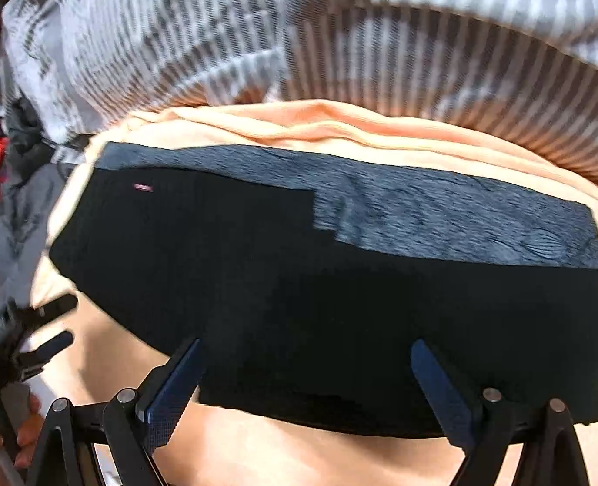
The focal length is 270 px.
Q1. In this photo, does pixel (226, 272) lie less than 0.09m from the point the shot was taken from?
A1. No

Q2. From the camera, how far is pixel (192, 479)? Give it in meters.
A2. About 0.174m

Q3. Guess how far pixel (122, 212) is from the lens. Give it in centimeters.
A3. About 24.3cm

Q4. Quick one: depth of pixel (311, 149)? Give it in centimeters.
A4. About 24.3cm

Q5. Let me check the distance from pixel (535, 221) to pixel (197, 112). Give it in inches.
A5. About 13.0in

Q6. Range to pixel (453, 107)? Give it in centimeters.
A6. About 17.2cm

